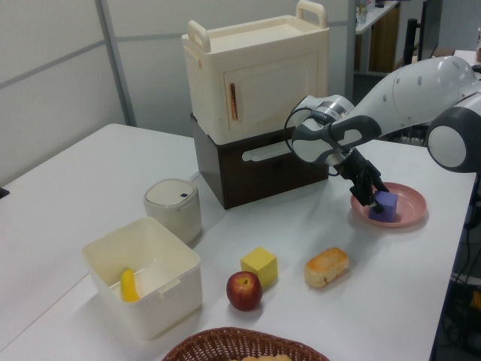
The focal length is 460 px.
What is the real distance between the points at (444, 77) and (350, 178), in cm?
45.8
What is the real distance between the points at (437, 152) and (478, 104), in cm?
9.2
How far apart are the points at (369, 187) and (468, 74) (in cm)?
45.5
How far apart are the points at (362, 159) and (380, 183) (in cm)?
11.2
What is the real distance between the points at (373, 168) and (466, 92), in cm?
50.7
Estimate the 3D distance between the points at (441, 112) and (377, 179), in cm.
45.4
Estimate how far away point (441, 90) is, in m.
0.75
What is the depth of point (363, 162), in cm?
116.6
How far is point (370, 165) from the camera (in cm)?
123.8
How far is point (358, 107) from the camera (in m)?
0.90
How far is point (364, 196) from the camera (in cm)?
114.1
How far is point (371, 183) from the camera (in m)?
1.20
